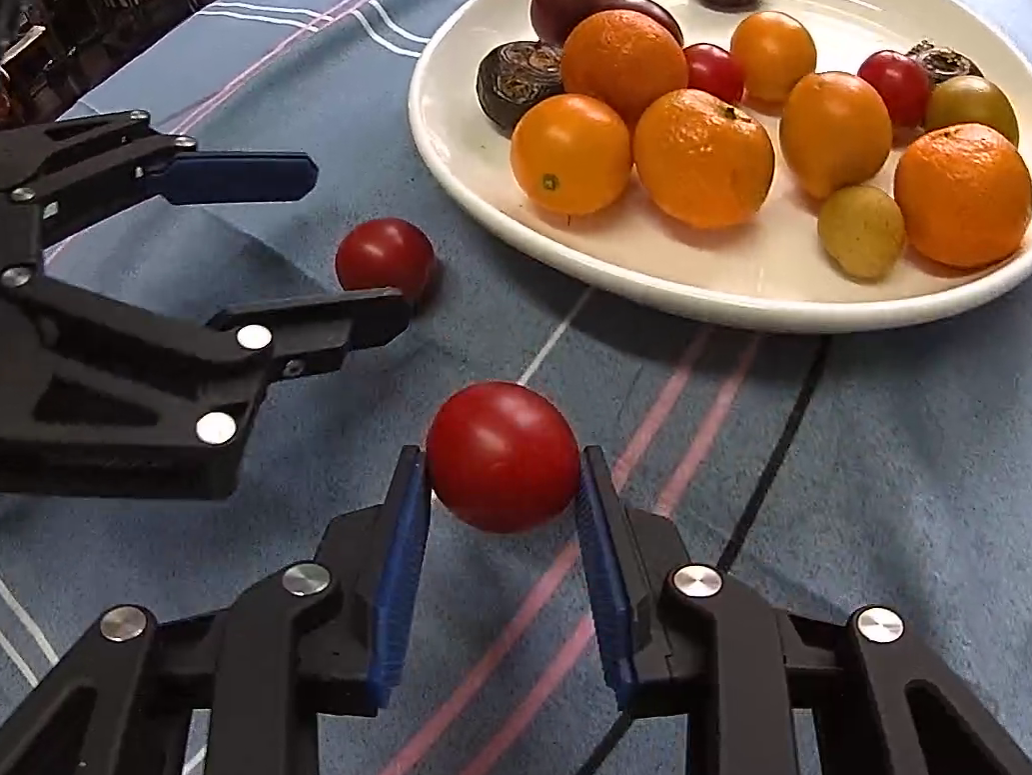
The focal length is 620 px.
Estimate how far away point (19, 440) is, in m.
0.084
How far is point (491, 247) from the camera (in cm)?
20.5
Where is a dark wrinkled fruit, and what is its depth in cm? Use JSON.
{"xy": [518, 72], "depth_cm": 21.0}
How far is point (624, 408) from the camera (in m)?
0.160
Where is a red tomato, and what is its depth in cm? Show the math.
Location: (502, 451)
Opposite edges: (428, 457), (579, 457)
Apparent size = 579 - 428 = 151 px
Actual size ~ 2.9 cm
Distance from the camera = focal length * actual size / apparent size = 620 * 2.9 / 151 = 11.9 cm
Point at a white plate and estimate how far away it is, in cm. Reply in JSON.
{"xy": [762, 271], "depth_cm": 16.8}
